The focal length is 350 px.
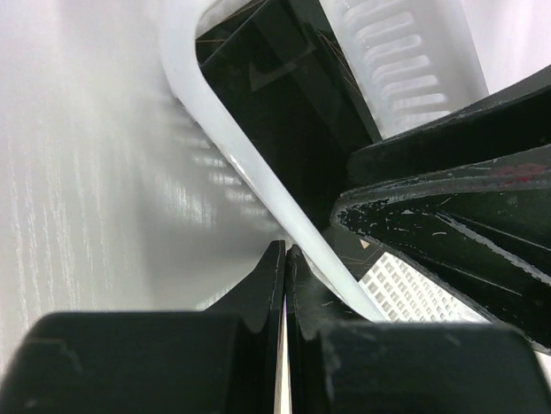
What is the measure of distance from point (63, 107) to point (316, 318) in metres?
0.093

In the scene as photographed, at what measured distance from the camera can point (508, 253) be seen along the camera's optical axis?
0.105 m

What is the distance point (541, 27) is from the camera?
0.790ft

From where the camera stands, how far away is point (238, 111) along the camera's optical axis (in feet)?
0.411

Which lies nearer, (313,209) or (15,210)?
(15,210)

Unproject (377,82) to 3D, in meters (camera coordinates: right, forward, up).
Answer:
(0.049, 0.165, 0.060)

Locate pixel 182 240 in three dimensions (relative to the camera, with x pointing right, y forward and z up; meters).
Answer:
(-0.034, 0.128, -0.012)

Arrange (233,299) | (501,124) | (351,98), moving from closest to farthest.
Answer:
(233,299) < (501,124) < (351,98)

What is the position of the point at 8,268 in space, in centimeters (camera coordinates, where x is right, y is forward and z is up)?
(-7.8, 10.1, -1.8)

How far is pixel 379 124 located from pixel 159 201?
0.359ft

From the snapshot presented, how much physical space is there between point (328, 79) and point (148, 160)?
0.081 m

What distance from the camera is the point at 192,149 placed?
0.407ft

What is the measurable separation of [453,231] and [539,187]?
29 millimetres

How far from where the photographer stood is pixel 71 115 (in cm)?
10.3

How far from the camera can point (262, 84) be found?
0.129 metres

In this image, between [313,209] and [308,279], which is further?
[313,209]

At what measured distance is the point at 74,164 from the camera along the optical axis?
106 mm

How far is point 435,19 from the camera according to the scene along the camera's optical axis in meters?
0.152

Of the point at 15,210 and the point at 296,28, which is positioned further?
the point at 296,28

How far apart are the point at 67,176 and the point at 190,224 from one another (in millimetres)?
42

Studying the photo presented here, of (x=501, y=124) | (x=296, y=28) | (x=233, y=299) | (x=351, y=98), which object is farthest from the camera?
(x=351, y=98)

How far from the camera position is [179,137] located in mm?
121
